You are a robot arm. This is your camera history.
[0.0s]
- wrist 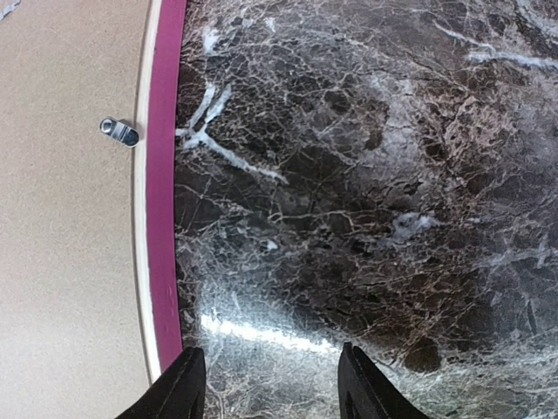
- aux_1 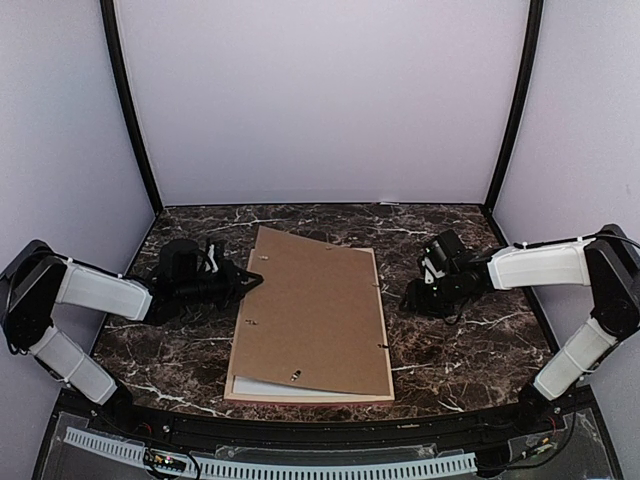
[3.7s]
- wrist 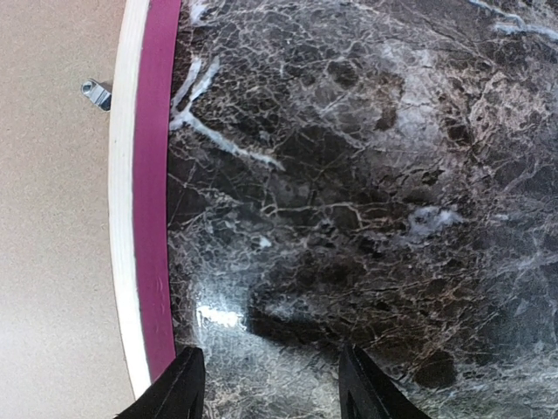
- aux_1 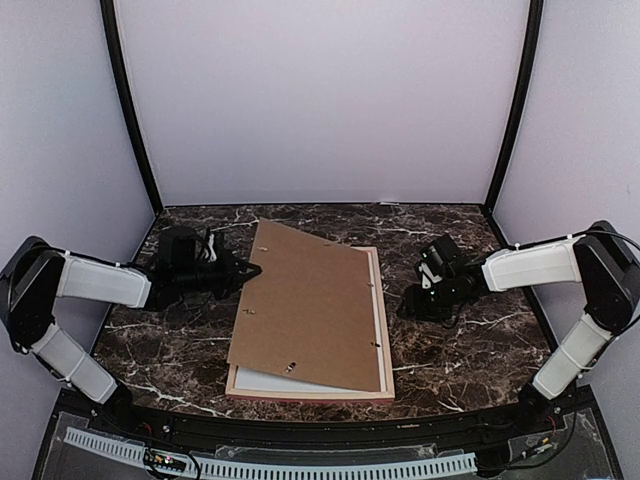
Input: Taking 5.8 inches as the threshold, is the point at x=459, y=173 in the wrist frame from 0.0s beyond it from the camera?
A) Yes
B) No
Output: B
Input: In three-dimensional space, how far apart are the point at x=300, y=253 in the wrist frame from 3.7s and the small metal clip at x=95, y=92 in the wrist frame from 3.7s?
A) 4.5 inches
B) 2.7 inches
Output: A
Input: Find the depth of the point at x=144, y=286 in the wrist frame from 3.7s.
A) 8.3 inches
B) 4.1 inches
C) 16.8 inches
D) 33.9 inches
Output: B
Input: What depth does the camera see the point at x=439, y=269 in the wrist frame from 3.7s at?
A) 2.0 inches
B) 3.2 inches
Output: B
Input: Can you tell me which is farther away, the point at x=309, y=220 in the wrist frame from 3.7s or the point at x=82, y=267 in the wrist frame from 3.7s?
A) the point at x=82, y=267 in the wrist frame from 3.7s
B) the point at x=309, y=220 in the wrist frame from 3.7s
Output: A
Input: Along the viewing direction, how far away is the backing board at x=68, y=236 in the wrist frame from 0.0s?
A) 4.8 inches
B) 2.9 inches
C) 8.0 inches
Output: A
